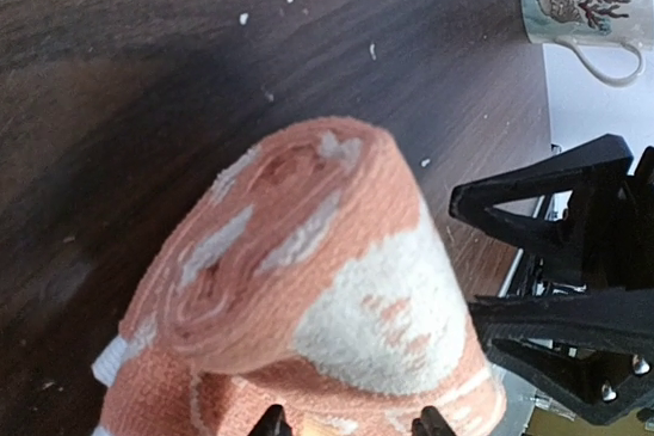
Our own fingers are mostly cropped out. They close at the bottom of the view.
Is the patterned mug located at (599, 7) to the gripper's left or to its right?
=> Right.
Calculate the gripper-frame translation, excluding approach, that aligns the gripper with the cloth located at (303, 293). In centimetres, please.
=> Shift 0.9 cm left and 4.4 cm up.
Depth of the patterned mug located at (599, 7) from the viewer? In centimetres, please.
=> Somewhere near 29.8 cm.
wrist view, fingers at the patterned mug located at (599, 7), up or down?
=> The answer is up.
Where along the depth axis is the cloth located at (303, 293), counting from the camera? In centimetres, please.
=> It's roughly 7.2 cm from the lens.
